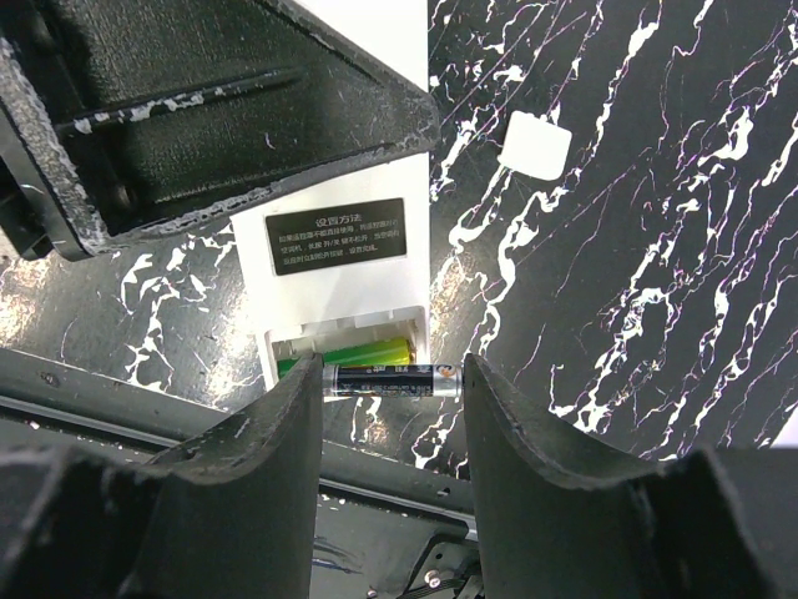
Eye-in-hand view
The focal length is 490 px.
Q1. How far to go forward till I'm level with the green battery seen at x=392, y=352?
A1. 0.009m

